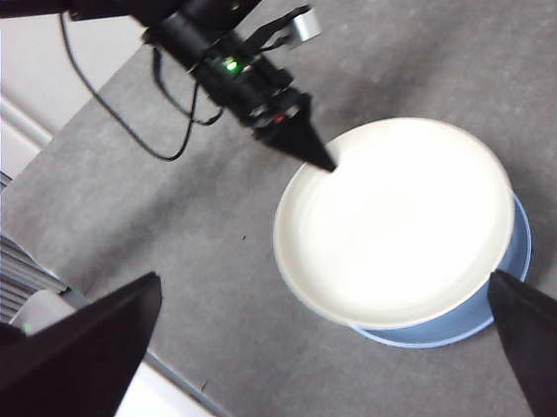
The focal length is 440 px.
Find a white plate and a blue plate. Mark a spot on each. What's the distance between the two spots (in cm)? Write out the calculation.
White plate: pixel (388, 239), depth ≈ 38.9 cm
Blue plate: pixel (471, 317), depth ≈ 36.4 cm
Gap in the image plane ≈ 8.8 cm
Depth gap = 38.9 − 36.4 = 2.5 cm
Distance = √(gap in the image plane² + depth gap²) = √(8.8² + 2.5²) = 9.1 cm
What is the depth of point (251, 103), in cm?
37.4
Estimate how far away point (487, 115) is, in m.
0.49
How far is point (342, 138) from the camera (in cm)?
43.6
